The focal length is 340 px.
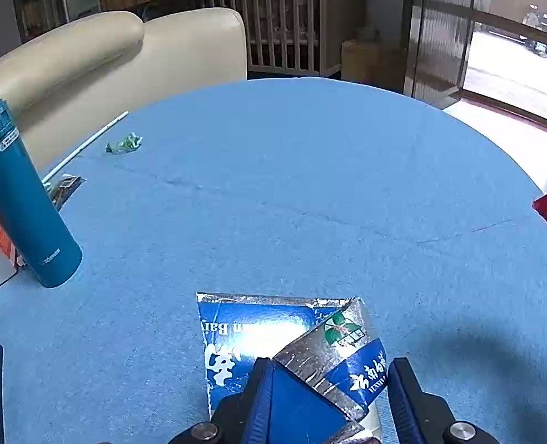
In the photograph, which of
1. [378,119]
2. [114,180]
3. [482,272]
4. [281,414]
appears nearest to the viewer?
[281,414]

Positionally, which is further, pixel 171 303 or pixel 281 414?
pixel 171 303

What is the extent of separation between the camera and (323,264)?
308mm

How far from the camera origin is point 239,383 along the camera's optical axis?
0.372 ft

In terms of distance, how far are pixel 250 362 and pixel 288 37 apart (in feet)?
7.36

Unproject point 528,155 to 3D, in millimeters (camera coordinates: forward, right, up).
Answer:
(1592, 1476, 471)

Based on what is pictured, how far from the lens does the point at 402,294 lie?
0.27 metres

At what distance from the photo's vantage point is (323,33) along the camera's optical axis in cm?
184.8

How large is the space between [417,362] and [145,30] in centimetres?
88.0

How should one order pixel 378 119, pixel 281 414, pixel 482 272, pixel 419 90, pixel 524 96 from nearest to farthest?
pixel 281 414, pixel 482 272, pixel 378 119, pixel 419 90, pixel 524 96

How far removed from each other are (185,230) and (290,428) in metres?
0.29

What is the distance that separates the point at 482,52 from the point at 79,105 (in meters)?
2.97

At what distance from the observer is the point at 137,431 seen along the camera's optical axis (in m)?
0.21

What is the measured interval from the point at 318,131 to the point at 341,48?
1.89 meters

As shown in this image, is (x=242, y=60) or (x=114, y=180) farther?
(x=242, y=60)

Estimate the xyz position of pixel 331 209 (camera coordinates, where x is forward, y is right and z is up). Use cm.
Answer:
(36.7, 6.2, 1.4)

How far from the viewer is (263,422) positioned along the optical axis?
0.291 feet

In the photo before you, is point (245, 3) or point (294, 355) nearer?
point (294, 355)

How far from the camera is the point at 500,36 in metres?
2.07

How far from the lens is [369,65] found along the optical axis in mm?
2005

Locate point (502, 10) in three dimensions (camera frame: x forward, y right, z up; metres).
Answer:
(1.736, 1.541, 1.677)

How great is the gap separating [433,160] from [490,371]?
0.31 m

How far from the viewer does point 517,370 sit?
0.657 feet
